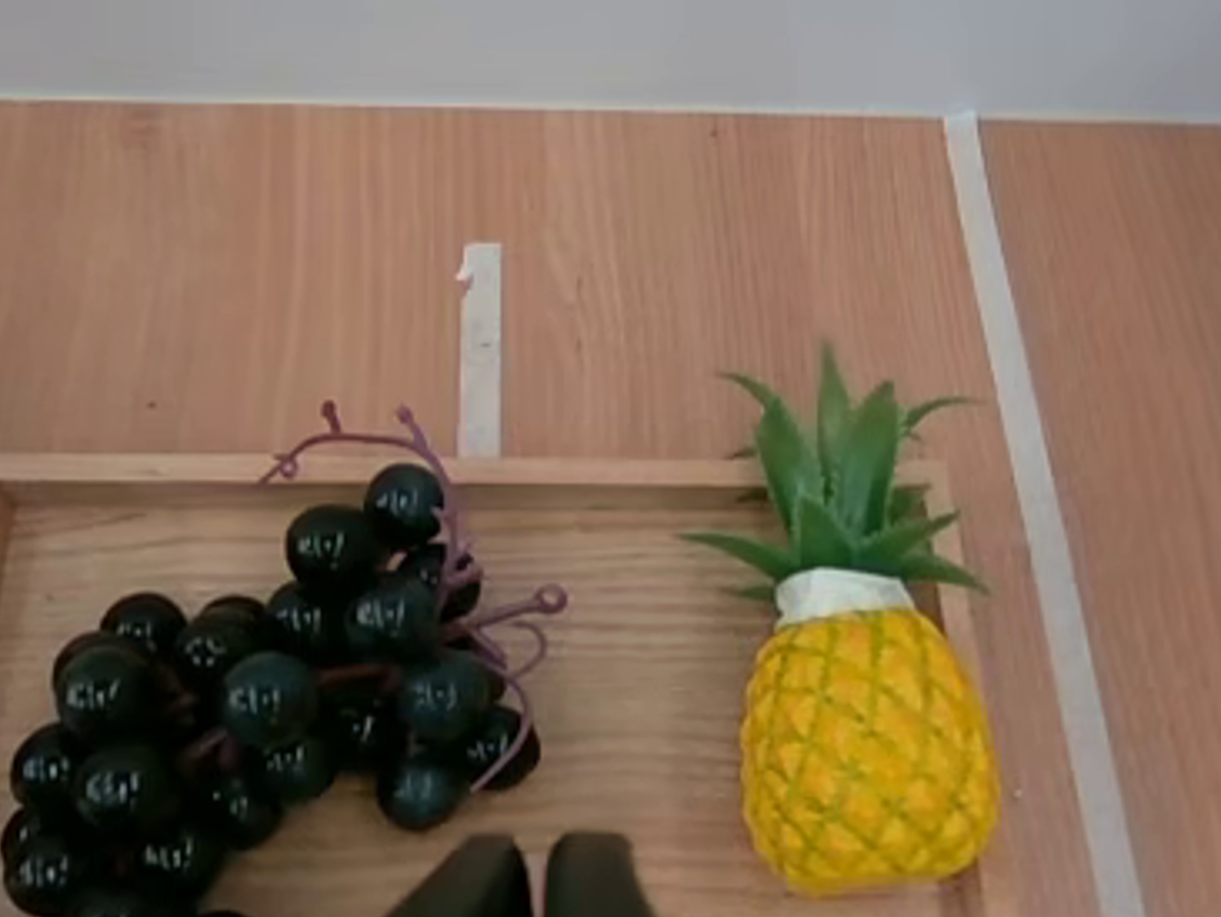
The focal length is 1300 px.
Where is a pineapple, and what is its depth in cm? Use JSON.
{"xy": [869, 781], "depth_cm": 27.4}
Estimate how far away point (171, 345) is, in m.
0.381
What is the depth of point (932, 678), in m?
0.286
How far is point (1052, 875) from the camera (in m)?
0.333
